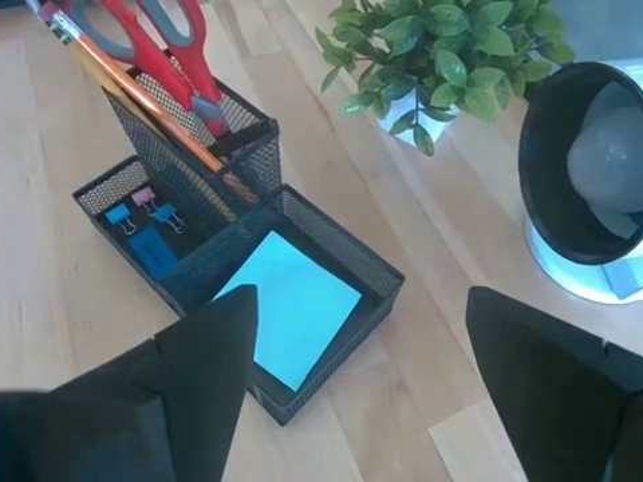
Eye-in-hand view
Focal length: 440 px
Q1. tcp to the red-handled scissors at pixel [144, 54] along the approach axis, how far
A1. Approximately 18.2 centimetres.

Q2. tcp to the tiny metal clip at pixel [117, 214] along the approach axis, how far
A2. Approximately 21.0 centimetres.

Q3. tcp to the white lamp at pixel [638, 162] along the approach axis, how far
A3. Approximately 13.0 centimetres.

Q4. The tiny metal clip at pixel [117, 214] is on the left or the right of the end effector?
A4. Left.

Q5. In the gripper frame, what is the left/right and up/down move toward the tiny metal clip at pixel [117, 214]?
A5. 16.5 centimetres left, 3.9 centimetres down.

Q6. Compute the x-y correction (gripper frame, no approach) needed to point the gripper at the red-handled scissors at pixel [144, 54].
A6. 11.8 centimetres left, 6.9 centimetres up.

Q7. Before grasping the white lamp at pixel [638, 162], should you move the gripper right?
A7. Yes.

